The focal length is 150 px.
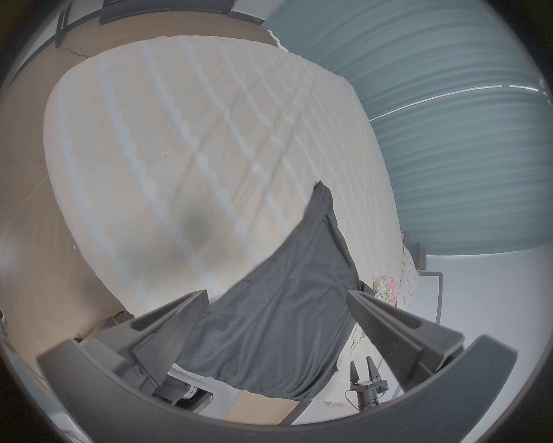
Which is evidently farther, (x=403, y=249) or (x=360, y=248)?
(x=403, y=249)

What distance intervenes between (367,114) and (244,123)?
1.469m

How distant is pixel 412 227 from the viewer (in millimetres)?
1366

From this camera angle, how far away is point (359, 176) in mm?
524

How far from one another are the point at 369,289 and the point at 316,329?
31.2cm

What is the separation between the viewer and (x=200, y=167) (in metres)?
0.180

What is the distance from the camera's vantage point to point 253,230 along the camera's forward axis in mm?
224

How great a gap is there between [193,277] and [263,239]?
11.6 cm

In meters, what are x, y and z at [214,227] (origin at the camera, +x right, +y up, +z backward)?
(-0.081, -0.009, -0.188)

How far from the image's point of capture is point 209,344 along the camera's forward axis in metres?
0.158

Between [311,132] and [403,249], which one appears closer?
[311,132]

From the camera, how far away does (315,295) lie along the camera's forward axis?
300mm

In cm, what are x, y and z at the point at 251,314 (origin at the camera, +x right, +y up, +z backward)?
(-3.7, -14.0, -20.1)

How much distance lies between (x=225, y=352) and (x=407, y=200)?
1876mm

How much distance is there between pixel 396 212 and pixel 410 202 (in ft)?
1.435

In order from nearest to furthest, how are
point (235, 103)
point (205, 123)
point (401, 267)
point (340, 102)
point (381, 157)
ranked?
point (205, 123) < point (235, 103) < point (340, 102) < point (381, 157) < point (401, 267)

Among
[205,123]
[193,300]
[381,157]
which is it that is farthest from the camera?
[381,157]

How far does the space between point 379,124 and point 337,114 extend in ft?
3.336

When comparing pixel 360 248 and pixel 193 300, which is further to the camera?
pixel 360 248

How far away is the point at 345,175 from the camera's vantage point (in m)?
0.440

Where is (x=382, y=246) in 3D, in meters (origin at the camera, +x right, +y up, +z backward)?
(0.553, -0.129, -0.670)

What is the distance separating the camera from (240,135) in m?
0.220

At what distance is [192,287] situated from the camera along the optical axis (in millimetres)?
163
